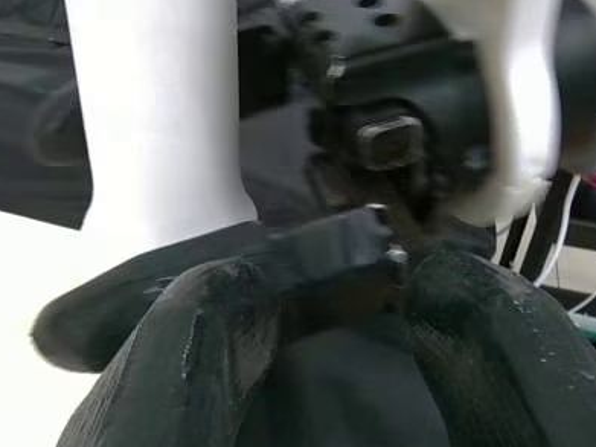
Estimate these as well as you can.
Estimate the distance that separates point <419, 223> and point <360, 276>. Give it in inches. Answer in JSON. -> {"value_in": 1.8}
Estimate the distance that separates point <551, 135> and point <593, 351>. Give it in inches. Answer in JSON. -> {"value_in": 3.1}
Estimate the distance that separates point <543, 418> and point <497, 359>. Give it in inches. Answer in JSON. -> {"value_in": 0.3}
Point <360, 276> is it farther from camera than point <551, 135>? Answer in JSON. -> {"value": false}
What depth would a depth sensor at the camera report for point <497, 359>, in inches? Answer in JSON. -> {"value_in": 2.7}
